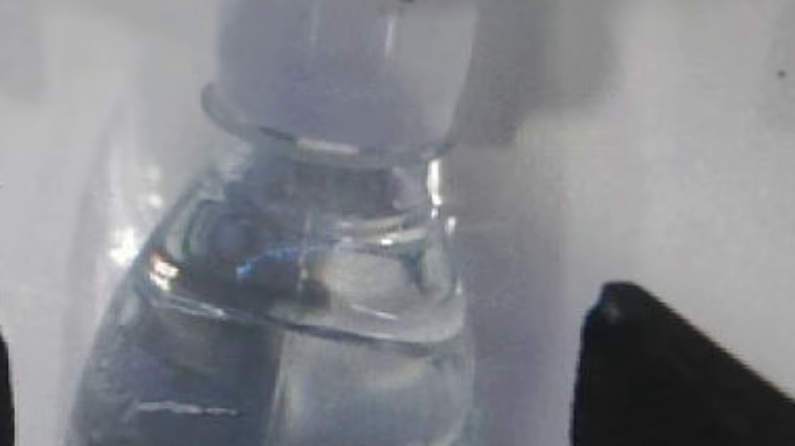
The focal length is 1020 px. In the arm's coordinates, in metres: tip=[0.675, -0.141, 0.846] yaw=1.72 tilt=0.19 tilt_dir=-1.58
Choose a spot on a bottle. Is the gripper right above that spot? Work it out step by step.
Bottle: at (330, 365)
Where the gripper would land: (327, 176)
Gap right in the image: about 0.002 m
Gap up in the image: about -0.026 m
Image right, in the arm's axes = (cos(yaw), sin(yaw)) = (cos(1.72), sin(1.72)) = (-0.149, 0.989)
Image up, in the arm's axes = (-sin(yaw), cos(yaw)) = (-0.989, -0.149)
Move = gap right * image right + gap up * image up = 0.002 * (-0.149, 0.989) + (-0.026) * (-0.989, -0.149) = (0.025, 0.006) m
Goal = tip + move = (0.675, -0.141) + (0.025, 0.006) = (0.700, -0.135) m
Distance to move = sqrt(0.025^2 + 0.006^2) = 0.026 m
Lined up (within 0.02 m)? 0.026 >= 0.02, so no
